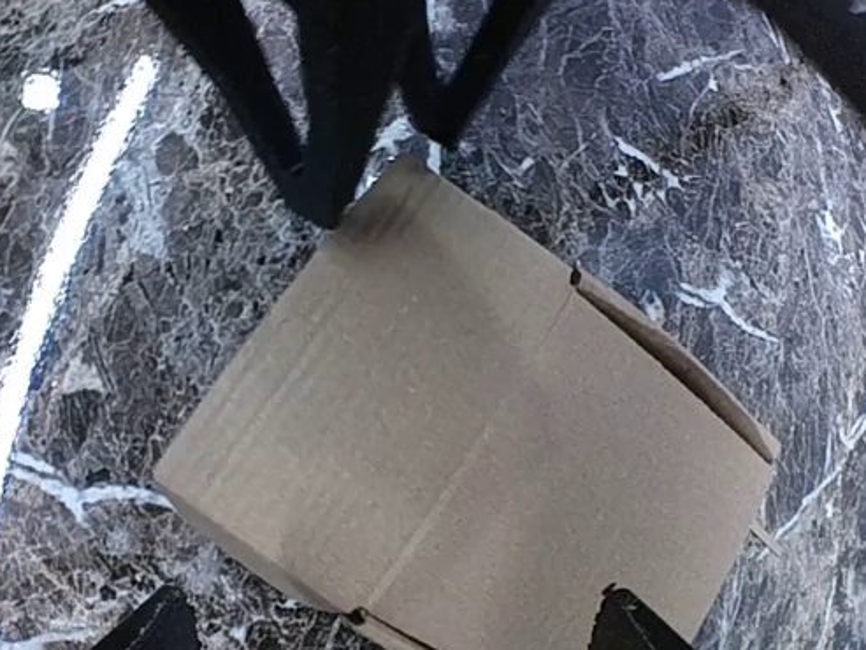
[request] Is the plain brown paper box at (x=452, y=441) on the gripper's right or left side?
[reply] right
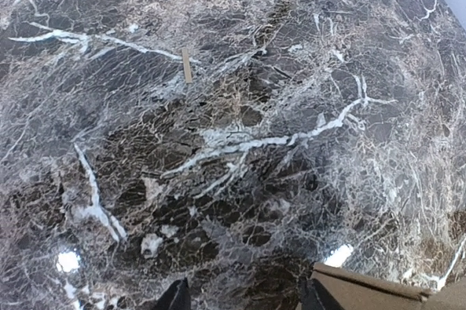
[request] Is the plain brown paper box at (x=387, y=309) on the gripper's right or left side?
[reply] right
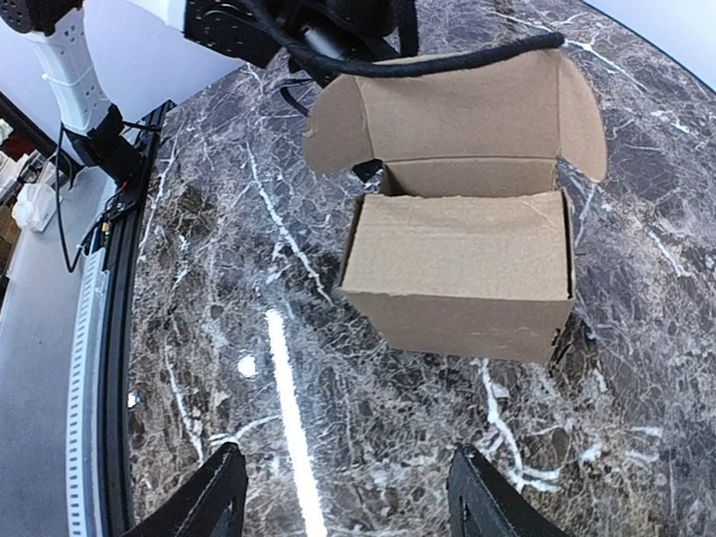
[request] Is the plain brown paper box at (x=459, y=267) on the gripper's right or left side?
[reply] right
